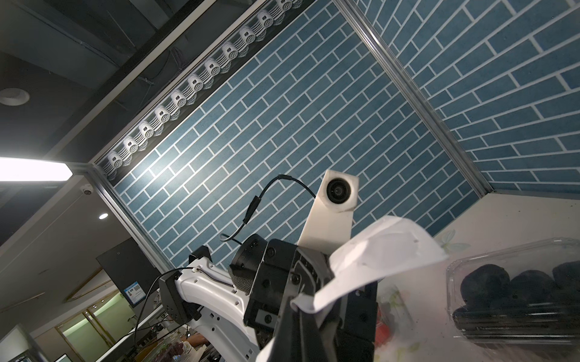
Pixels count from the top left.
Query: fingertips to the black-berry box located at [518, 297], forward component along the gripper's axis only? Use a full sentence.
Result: Moving straight along its axis, the tool tip reaches the level of the black-berry box located at [518, 297] after 14.7 centimetres.
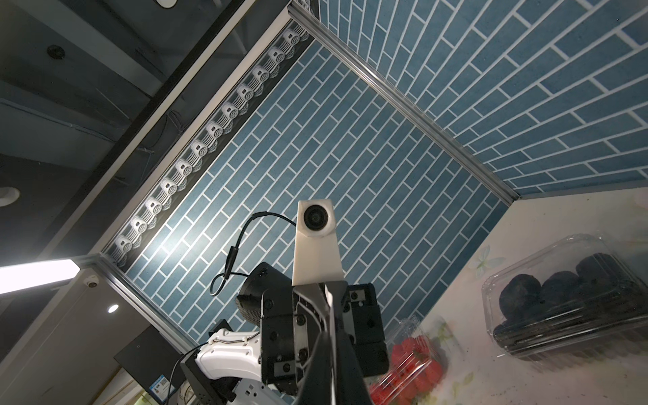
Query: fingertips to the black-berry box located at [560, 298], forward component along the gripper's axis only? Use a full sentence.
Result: Moving straight along its axis, the tool tip reaches the level of the black-berry box located at [560, 298] after 17.9 centimetres.
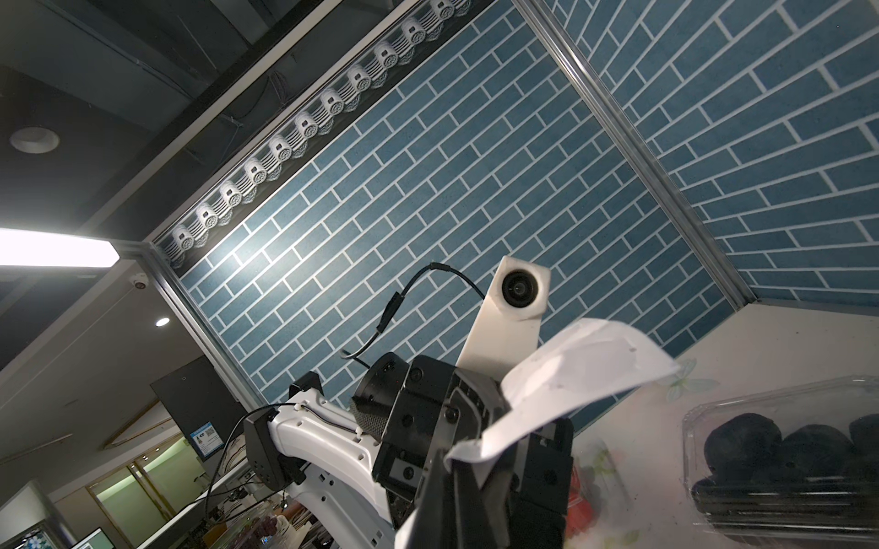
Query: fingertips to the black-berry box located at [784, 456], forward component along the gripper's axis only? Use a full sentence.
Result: Moving straight along its axis, the tool tip reaches the level of the black-berry box located at [784, 456] after 15.2 centimetres.
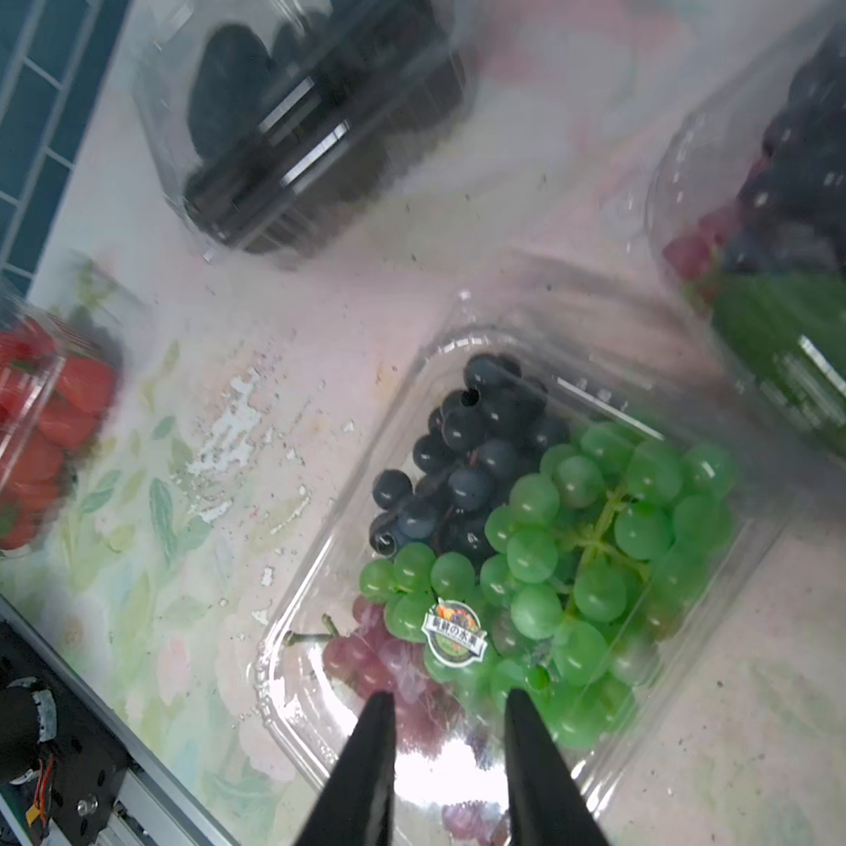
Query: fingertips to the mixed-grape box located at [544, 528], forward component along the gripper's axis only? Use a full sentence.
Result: Moving straight along its axis, the tool tip reaches the level of the mixed-grape box located at [544, 528] after 8.5 centimetres.
